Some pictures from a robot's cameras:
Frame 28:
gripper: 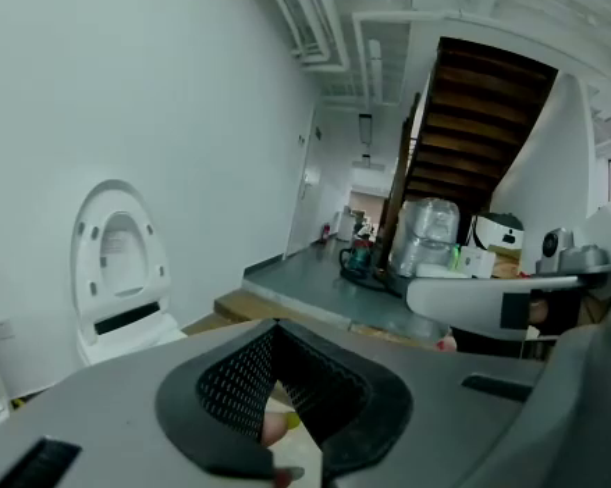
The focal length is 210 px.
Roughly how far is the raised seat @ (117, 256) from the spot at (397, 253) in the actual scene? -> 2.52 meters
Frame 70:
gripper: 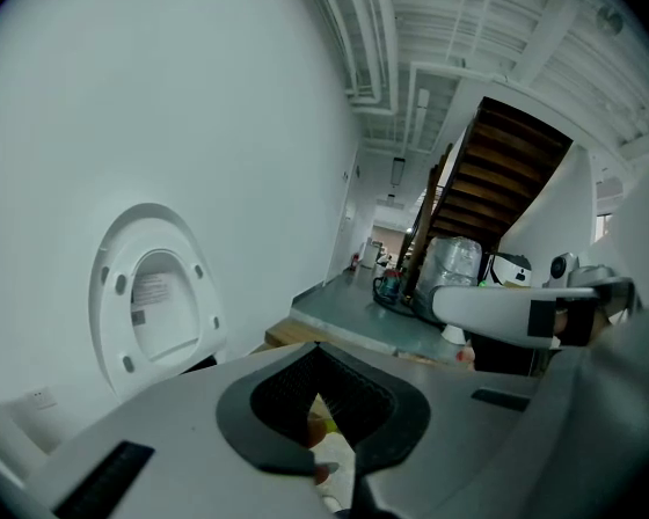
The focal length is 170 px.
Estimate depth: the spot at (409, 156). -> 2.58 meters
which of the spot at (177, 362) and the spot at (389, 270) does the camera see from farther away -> the spot at (389, 270)
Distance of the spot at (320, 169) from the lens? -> 1.41 meters
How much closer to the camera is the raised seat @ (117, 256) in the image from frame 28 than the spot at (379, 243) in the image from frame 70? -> 3.85 meters
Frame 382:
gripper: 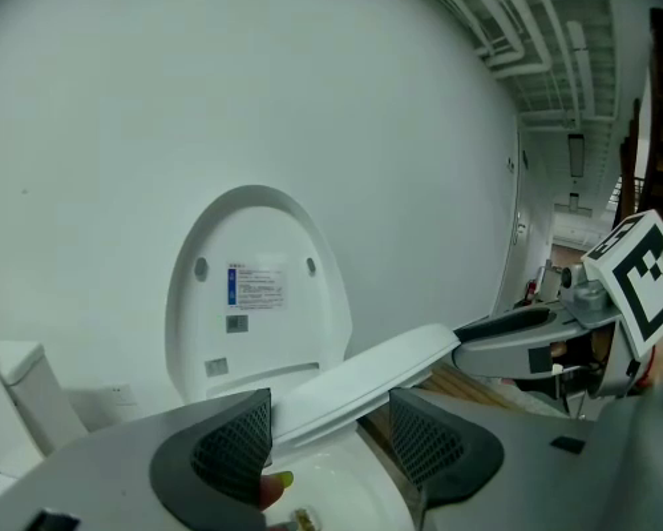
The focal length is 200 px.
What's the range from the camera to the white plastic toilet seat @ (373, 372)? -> 0.09 meters
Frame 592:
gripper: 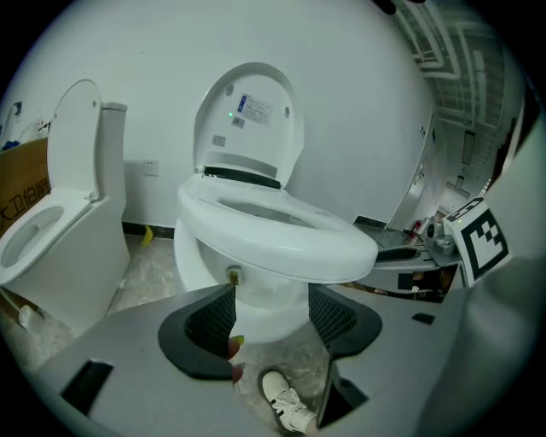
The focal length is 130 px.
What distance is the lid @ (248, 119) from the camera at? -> 0.44 meters
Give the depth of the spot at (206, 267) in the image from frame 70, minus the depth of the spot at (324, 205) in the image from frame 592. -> -0.41 meters
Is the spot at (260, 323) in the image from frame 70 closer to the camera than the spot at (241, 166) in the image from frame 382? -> no
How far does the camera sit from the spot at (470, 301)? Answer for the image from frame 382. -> 1.27 meters
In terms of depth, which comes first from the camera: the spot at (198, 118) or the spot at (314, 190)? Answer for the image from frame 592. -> the spot at (198, 118)
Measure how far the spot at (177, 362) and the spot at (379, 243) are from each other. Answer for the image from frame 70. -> 4.55 meters
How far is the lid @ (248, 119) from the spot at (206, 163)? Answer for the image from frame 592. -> 0.25 meters
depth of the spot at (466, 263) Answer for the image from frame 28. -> 1.74 meters
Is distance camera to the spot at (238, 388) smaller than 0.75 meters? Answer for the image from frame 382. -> yes
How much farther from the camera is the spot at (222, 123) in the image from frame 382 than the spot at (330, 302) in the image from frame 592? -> 0.37 meters
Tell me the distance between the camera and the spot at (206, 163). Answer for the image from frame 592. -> 0.43 meters
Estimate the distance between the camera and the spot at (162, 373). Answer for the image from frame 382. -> 0.43 meters
